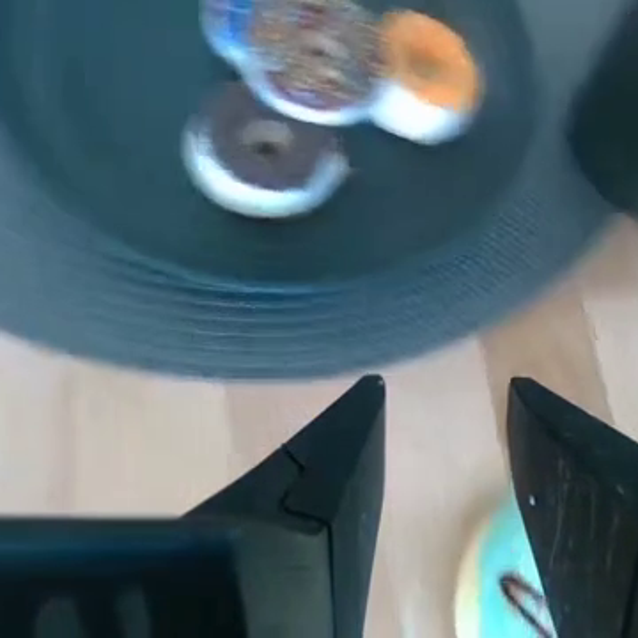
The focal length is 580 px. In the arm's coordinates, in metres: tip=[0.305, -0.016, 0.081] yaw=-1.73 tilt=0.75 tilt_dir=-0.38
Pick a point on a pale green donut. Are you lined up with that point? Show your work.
Pale green donut: pixel (495, 567)
Where the gripper would land, going straight down: (373, 472)
Offset right in the picture: about 0.033 m
Offset up in the picture: about -0.029 m
Picture right, in the arm's axes = (cos(yaw), sin(yaw)) = (cos(-1.73), sin(-1.73)) = (-0.159, -0.987)
Picture up, in the arm's axes = (-sin(yaw), cos(yaw)) = (0.987, -0.159)
Move = offset right * picture right + offset up * picture up = 0.033 * (-0.159, -0.987) + (-0.029) * (0.987, -0.159) = (-0.034, -0.028) m
New position = tip + move = (0.305, -0.016) + (-0.034, -0.028) = (0.271, -0.044) m
Length of the move = sqrt((-0.034)^2 + (-0.028)^2) = 0.044 m
Lined up (within 0.02 m)? 0.044 >= 0.02, so no
